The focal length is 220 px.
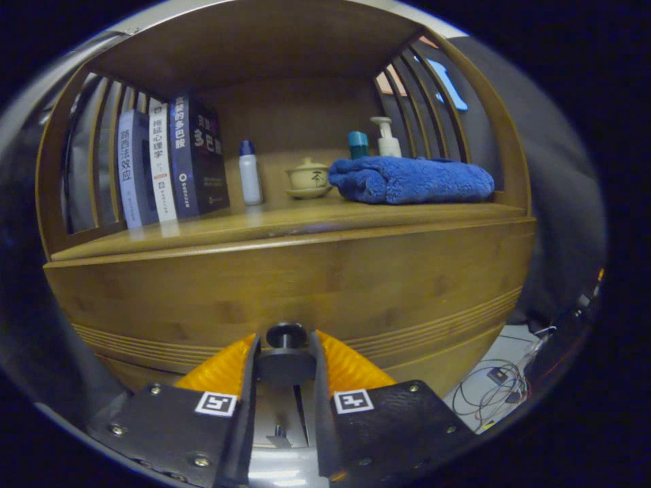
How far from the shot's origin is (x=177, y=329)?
0.12 metres

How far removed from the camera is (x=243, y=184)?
356 mm

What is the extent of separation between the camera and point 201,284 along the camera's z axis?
0.12 m

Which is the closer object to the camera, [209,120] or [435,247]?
[435,247]

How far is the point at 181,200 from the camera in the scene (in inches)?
11.16

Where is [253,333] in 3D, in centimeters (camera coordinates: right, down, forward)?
(-4.6, 6.8, 13.0)

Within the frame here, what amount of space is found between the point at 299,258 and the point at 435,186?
15.3cm

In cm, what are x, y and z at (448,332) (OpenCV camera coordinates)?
(11.4, 8.7, 16.2)

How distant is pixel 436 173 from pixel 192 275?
0.23m

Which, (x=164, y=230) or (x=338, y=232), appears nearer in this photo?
(x=338, y=232)

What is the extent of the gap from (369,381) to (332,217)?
10.8cm

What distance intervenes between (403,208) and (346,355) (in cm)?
13.0

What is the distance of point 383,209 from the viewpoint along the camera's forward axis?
0.17 m

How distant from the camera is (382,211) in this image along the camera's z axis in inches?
6.22

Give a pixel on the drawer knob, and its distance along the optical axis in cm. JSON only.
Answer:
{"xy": [285, 337], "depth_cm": 12.7}

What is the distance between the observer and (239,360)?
0.10 m

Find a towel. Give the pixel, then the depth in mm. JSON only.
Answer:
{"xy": [411, 179], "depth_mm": 181}

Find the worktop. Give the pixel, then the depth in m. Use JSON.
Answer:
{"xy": [283, 224], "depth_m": 0.133}

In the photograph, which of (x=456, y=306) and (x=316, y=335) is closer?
(x=316, y=335)

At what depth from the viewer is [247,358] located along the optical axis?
9.6cm
